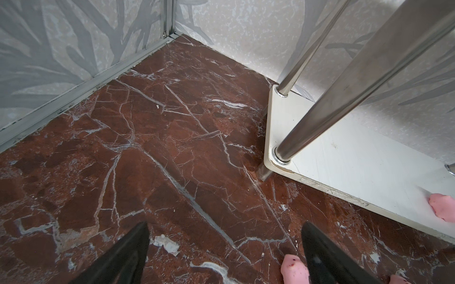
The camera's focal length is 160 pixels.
Query: If you're looking at the pink toy @ (294, 270) in the image and want to look at the chrome post @ (411, 17) next, which way do you shift your gaze, right or left?
Result: right
Query: To bring the chrome post @ (411, 17) toward the pink toy @ (294, 270), should the gripper drag it rightward in the image?
Result: no
Query: Trimming the image upward from its lower edge, which of the chrome post @ (411, 17) or the pink toy @ (294, 270) is the last to be trimmed off?
Result: the chrome post
